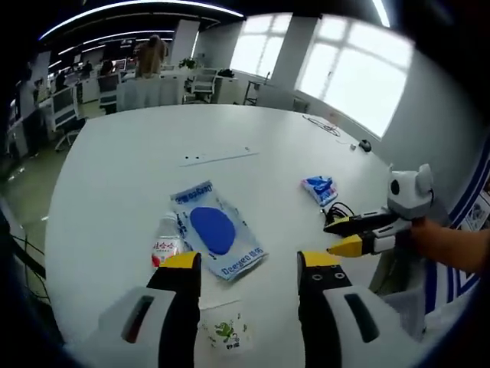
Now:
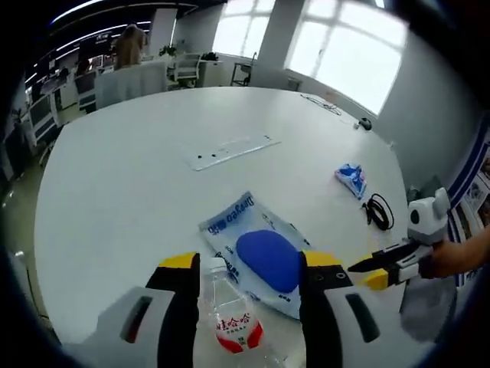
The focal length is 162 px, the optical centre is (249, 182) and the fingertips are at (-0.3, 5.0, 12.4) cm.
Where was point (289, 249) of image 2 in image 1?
[228, 224]
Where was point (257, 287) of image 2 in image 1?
[196, 243]
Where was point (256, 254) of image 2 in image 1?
[201, 221]
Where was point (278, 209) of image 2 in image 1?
[233, 199]
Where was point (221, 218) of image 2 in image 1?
[185, 194]
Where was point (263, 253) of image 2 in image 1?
[207, 222]
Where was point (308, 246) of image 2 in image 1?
[245, 227]
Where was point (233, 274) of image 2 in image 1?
[182, 230]
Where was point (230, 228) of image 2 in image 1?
[190, 202]
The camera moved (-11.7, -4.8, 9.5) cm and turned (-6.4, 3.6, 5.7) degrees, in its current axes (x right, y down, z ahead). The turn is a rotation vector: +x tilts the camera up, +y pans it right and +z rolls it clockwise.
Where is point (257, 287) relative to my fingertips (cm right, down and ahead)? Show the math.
Match in image 1: (196, 243)
Lens distortion: too large to triangulate
Estimated depth ≈ 18.6 cm
Right of the camera ≈ 1.1 cm
Down from the camera ≈ 14.2 cm
Offset = (right, down, depth) - fingertips = (1.1, 14.2, 18.6) - (-0.3, 5.0, 12.4) = (1.4, 9.2, 6.2) cm
Between the fingers? no
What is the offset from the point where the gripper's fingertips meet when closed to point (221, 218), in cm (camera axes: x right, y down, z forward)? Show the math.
Match in image 1: (185, 194)
Lens distortion: too large to triangulate
Estimated depth ≈ 22.8 cm
Right of the camera ≈ -4.1 cm
Down from the camera ≈ 5.3 cm
Offset = (right, down, depth) - fingertips = (-4.1, 5.3, 22.8) - (-0.3, 5.0, 12.4) = (-3.8, 0.3, 10.4) cm
Between the fingers? no
